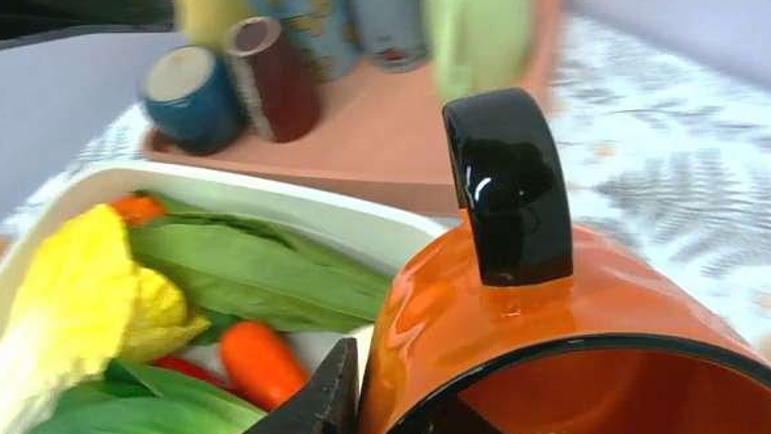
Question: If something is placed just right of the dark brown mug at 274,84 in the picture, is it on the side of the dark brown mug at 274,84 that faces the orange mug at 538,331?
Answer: yes

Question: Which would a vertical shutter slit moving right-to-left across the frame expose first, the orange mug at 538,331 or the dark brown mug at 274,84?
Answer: the orange mug

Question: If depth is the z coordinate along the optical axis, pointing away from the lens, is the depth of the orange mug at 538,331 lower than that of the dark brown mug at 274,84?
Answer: yes

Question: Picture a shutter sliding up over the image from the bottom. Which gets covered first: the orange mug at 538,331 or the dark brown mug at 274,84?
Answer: the orange mug

